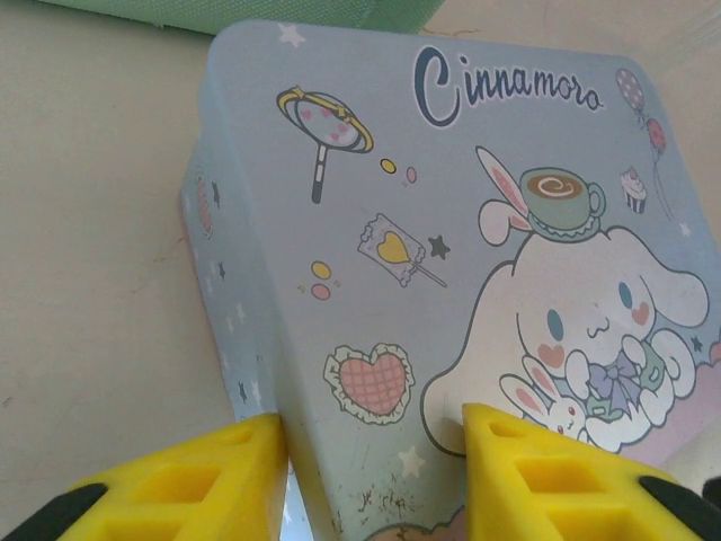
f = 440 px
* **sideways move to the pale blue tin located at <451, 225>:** 1.9 cm right
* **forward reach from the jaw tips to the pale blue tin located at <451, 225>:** 2.9 cm
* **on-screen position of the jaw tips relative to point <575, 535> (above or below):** above
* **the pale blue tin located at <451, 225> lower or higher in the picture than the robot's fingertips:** higher
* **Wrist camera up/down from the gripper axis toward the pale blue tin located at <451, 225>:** up
